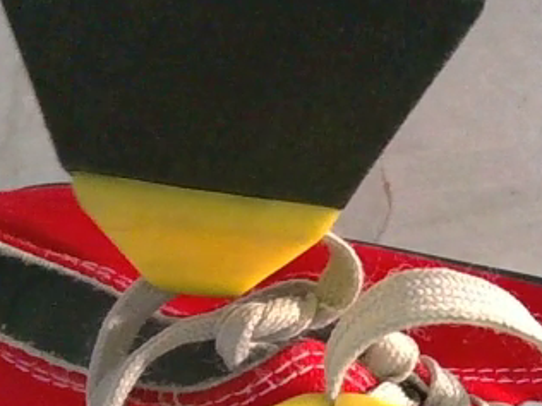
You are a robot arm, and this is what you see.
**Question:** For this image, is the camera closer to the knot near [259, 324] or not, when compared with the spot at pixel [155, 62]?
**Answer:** nope

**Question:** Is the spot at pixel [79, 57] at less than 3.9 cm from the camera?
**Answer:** nope

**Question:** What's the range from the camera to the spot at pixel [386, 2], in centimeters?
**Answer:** approximately 7 cm

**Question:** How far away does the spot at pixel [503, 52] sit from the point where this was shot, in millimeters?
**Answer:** approximately 210 mm

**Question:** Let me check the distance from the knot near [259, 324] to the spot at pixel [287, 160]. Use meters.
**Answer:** approximately 0.04 m

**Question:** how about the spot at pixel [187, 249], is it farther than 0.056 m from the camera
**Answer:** yep

